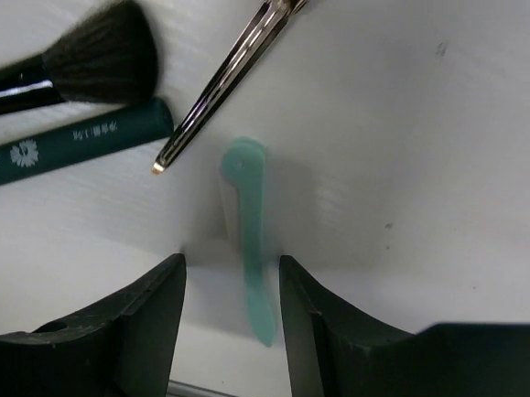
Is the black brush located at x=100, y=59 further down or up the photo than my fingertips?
up
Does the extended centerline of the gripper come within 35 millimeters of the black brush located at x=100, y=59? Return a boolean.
false
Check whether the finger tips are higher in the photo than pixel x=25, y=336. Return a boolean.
true
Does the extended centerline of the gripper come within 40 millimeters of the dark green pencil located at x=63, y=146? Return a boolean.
false
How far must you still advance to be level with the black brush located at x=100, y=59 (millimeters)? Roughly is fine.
approx. 17 millimeters
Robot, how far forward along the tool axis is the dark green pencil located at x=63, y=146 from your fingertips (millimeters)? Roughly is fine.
approx. 8 millimeters
